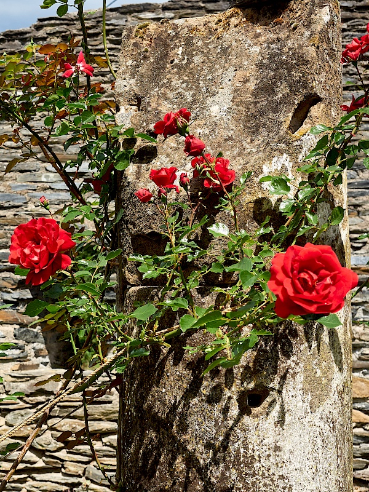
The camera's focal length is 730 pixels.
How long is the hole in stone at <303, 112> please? 6.0 cm
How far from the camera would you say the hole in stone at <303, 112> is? 98.5 cm
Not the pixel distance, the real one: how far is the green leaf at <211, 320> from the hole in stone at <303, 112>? 34.3 cm
